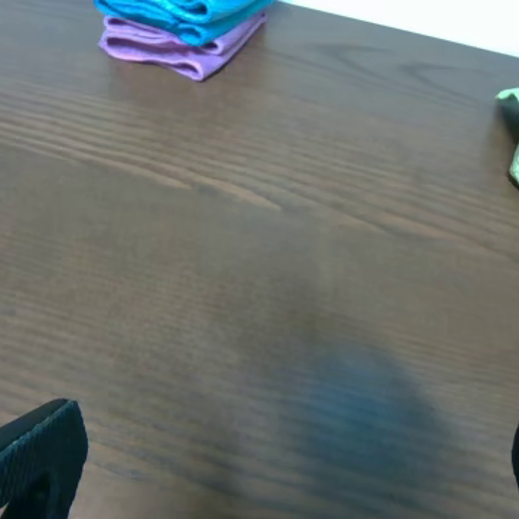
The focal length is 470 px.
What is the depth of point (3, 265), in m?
0.257
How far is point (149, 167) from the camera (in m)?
0.327
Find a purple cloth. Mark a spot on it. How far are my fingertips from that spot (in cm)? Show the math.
Where the fingertips would meet: pixel (291, 426), depth ≈ 9.5 cm
Purple cloth: pixel (134, 42), depth ≈ 40.7 cm
Forward = object depth - fingertip depth = 40.7 - 9.5 = 31.2 cm
Right of the fingertips ≈ -14.0 cm
Down from the fingertips ≈ -22.4 cm
Distance = √(forward² + right² + down²) = √(31.2² + (-14.0)² + (-22.4)²) = 40.9 cm
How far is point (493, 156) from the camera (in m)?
0.406
